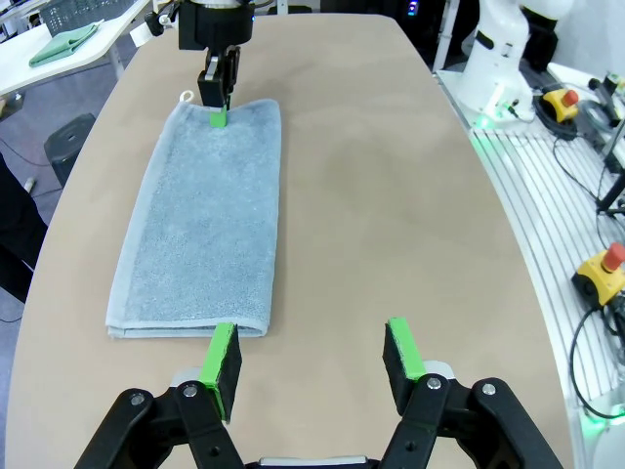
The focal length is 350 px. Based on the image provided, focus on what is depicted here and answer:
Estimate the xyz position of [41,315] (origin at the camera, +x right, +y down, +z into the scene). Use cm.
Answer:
(-31.1, 8.5, 31.8)

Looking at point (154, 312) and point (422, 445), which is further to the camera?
point (154, 312)

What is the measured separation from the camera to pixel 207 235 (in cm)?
37.5

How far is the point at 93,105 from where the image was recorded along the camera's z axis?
6.634 ft

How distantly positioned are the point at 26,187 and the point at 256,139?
195.9 cm

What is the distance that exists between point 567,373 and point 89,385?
63.0cm

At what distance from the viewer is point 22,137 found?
1892 mm

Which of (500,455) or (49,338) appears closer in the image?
(500,455)

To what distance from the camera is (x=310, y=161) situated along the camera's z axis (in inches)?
17.35

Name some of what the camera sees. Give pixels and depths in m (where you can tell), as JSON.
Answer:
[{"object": "dark mesh basket", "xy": [68, 11]}, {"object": "mint green towel", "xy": [63, 44], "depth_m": 0.673}]

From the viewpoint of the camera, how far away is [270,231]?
14.85 inches

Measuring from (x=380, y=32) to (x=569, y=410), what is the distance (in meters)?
0.80

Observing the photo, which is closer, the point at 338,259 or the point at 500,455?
the point at 500,455

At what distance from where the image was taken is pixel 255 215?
390mm

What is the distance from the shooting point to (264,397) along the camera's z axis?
0.29 meters

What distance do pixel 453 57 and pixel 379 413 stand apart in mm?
2528

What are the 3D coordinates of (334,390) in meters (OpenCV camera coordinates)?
(0.020, 0.130, 0.292)

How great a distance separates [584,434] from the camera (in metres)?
0.36
